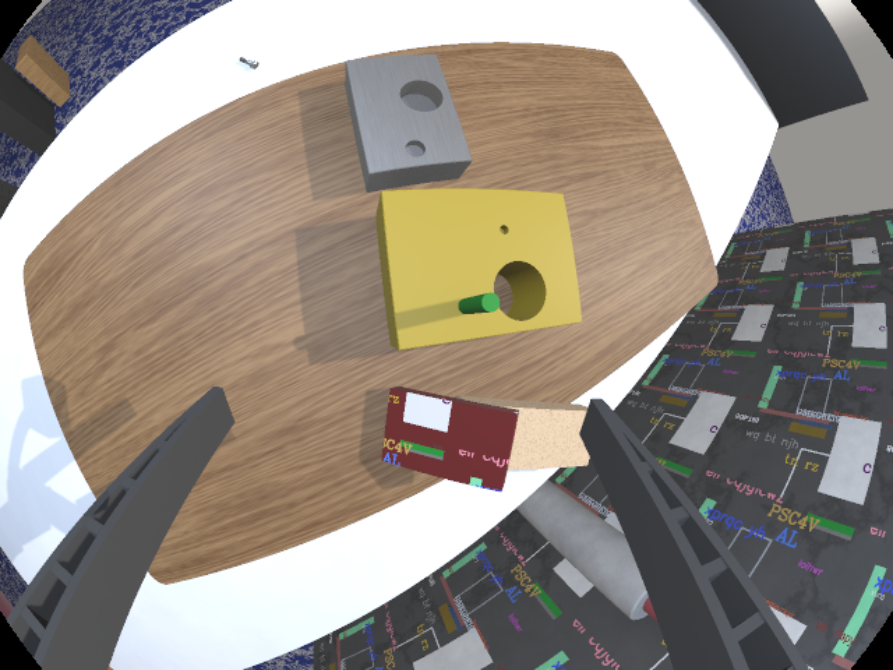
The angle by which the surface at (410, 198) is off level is 0 deg.
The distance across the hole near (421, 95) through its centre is 27 mm.
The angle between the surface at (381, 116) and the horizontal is 0 deg.
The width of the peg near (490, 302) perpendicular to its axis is 8 mm.
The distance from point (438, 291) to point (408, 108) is 115 mm.
